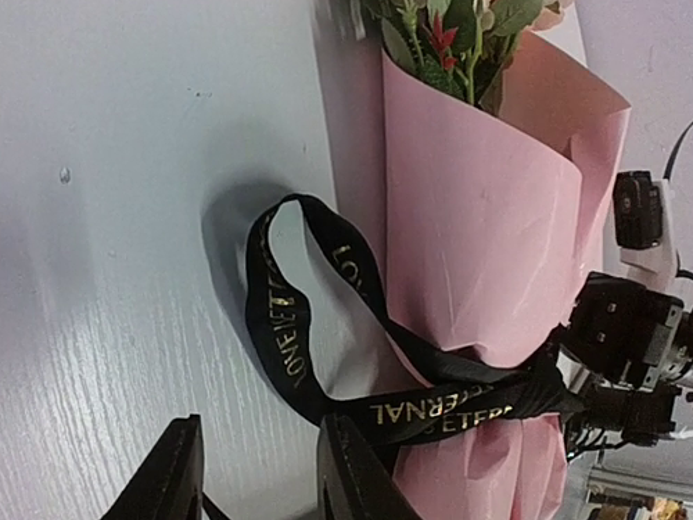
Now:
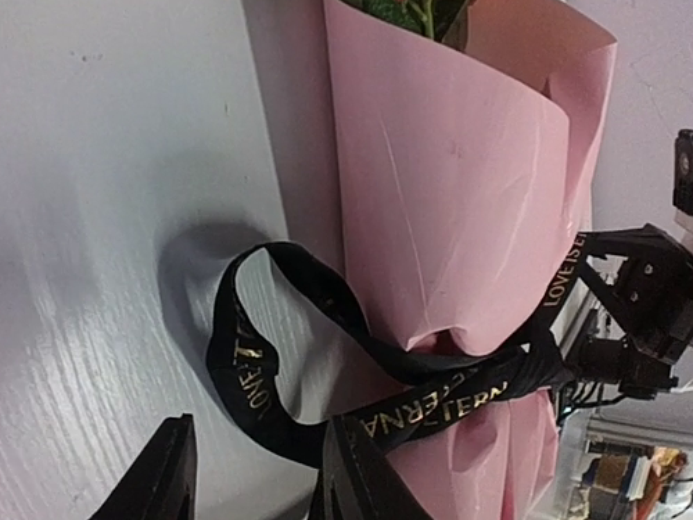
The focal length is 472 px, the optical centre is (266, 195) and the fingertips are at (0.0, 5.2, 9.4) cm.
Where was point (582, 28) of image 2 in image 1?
[601, 93]
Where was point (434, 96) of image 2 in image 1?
[470, 151]
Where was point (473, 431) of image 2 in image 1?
[488, 446]
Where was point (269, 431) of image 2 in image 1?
[305, 402]
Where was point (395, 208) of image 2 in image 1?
[432, 238]
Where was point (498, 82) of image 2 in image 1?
[523, 142]
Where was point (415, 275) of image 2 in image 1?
[445, 297]
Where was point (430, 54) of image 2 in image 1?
[468, 118]
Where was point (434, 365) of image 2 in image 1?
[457, 372]
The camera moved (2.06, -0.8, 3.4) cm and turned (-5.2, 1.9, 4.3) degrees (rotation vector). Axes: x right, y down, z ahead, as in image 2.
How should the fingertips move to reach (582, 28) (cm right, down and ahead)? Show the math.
In image 1: (601, 93)
Lens distortion: too large to triangulate
Depth by eye ≈ 19.1 cm
Right of the camera ≈ 15.9 cm
Down from the camera ≈ -8.4 cm
Offset = (right, down, depth) - fingertips = (15.9, -8.4, 19.1) - (0.0, 5.2, 9.4) = (15.9, -13.6, 9.7) cm
Would closing now pinch that exact spot? no
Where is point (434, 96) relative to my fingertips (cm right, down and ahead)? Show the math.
In image 1: (470, 151)
Lens distortion: too large to triangulate
Depth by eye ≈ 14.6 cm
Right of the camera ≈ 5.5 cm
Down from the camera ≈ -3.2 cm
Offset = (right, down, depth) - fingertips = (5.5, -3.2, 14.6) - (0.0, 5.2, 9.4) = (5.5, -8.4, 5.2) cm
Would closing now pinch that exact spot? no
